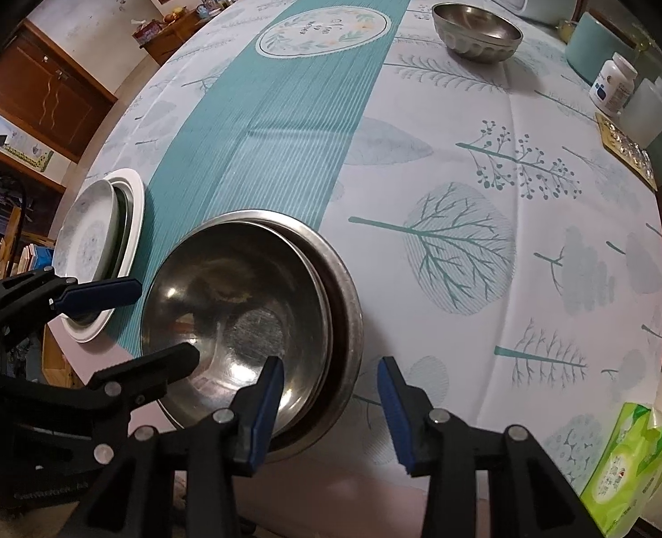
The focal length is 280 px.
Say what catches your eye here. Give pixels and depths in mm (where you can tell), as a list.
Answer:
- nested bowls (222,297): 163 mm
- green tissue pack (629,467)

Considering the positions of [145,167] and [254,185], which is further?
[145,167]

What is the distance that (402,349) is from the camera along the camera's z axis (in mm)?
169

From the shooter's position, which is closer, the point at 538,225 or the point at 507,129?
the point at 538,225

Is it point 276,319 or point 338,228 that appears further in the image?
point 338,228

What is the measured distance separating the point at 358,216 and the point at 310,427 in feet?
0.474

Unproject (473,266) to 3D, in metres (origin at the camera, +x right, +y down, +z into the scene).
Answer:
(0.099, -0.003, 0.173)

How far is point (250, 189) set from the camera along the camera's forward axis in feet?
0.740

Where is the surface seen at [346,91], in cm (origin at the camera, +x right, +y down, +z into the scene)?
(1.6, -18.3, 23.8)

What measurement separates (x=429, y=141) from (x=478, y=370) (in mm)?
183

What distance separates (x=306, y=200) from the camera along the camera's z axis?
0.211 m

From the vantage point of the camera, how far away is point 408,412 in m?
0.078

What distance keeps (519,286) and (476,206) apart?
2.65 inches

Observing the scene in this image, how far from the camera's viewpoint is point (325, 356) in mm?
116

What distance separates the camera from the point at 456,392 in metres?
0.154

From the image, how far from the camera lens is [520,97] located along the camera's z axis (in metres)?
0.203

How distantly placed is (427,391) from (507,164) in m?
0.194

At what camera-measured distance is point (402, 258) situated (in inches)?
7.27
